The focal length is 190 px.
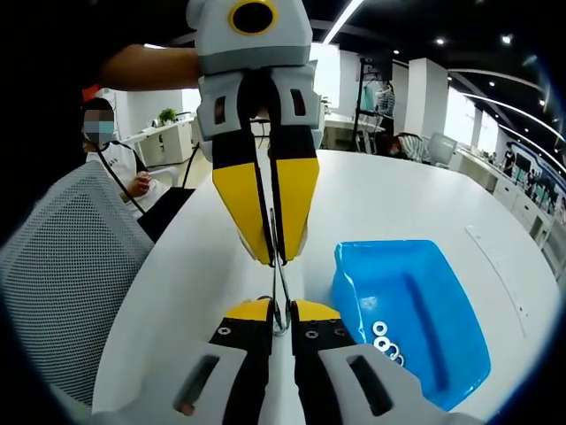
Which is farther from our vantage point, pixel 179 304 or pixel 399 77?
pixel 399 77

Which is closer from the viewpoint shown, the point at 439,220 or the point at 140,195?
the point at 439,220

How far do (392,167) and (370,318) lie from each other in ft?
1.745

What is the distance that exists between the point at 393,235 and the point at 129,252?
15.02 inches

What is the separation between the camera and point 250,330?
71 mm

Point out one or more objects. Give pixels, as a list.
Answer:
- container (442,302)

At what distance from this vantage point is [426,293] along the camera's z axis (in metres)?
0.147

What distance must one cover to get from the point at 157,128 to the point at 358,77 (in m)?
3.132

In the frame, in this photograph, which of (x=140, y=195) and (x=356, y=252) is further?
(x=140, y=195)

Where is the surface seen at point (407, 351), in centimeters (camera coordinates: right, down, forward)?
(11.1, 12.3, 10.7)

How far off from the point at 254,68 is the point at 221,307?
20.3 centimetres

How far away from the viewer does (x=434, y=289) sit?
0.137 meters

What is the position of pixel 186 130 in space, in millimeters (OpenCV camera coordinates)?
(-1793, -1565, 2816)

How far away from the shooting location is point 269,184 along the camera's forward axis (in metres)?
0.380

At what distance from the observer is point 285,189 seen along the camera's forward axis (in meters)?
0.083

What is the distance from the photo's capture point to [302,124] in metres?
0.092

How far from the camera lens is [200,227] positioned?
0.259 metres

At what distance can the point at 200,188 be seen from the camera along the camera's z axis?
14.49 inches
